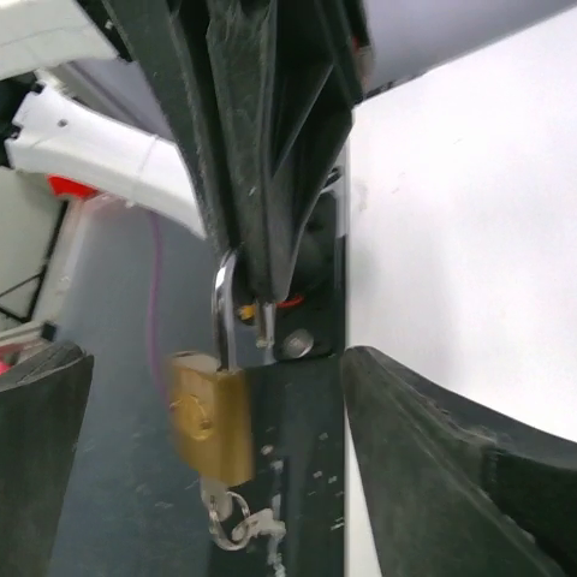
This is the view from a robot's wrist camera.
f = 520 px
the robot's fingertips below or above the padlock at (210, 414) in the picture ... above
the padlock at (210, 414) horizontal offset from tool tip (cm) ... 0.1 to the left
